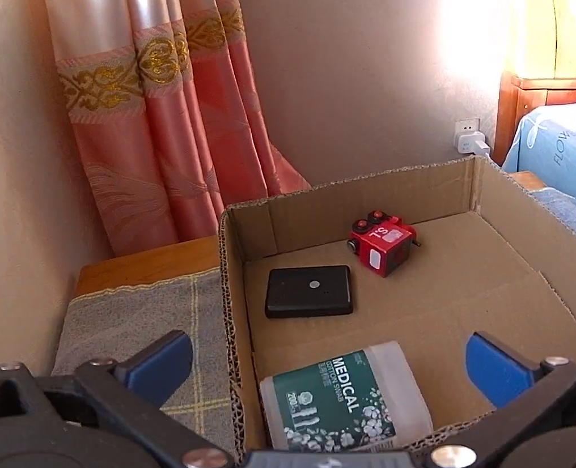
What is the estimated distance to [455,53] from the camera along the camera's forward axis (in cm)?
103.7

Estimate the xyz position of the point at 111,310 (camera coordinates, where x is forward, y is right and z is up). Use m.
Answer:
(0.366, -0.165, -0.070)

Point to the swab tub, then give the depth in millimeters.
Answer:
[346,407], 207 millimeters

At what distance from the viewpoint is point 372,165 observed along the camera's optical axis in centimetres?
117.8

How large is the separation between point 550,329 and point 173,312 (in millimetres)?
309

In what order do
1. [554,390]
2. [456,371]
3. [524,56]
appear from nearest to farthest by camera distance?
[554,390] < [456,371] < [524,56]

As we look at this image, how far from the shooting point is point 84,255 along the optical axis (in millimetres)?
476

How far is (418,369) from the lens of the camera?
0.876ft

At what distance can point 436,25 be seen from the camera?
3.244ft

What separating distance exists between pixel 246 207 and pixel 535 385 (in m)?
0.304

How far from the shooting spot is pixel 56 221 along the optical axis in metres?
0.421

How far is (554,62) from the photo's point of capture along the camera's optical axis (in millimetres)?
872

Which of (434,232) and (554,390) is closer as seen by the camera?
(554,390)

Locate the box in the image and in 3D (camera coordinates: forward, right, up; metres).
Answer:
(515, 217), at (0.335, 0.200, 0.015)

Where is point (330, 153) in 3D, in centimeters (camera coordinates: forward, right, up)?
(113.2, 11.3, 21.8)

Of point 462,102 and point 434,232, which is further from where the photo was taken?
point 462,102

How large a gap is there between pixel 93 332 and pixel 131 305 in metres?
0.045

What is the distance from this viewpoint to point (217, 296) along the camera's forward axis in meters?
0.372

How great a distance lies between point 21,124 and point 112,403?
397 mm

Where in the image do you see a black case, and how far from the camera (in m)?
(309,292), 0.332 m
